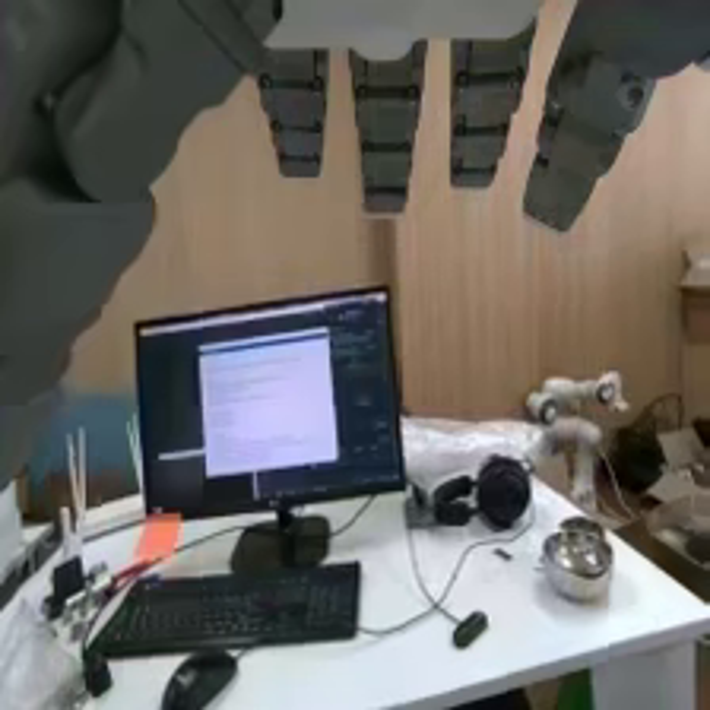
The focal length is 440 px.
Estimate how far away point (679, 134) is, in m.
2.877
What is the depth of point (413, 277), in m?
2.528
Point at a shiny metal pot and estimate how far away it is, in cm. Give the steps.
Pixel: (578, 559)
Edges: (543, 559), (610, 559)
Apparent size = 610 − 543 = 67 px
Real size ≈ 10.5 cm
Depth = focal length × real size / apparent size = 440 × 10.5 / 67 = 69.0 cm
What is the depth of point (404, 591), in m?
0.769
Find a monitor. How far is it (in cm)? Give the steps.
Pixel: (271, 413)
Edges: (143, 445), (396, 420)
Apparent size = √((396 − 143)² + (445 − 420)²) = 254 px
Real size ≈ 53.3 cm
Depth = focal length × real size / apparent size = 440 × 53.3 / 254 = 92.3 cm
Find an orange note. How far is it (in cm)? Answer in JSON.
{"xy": [156, 540], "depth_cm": 86.5}
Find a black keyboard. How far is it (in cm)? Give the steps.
Pixel: (229, 610)
Edges: (110, 621), (356, 600)
Apparent size = √((356 − 110)² + (621 − 600)²) = 247 px
Real size ≈ 43.4 cm
Depth = focal length × real size / apparent size = 440 × 43.4 / 247 = 77.3 cm
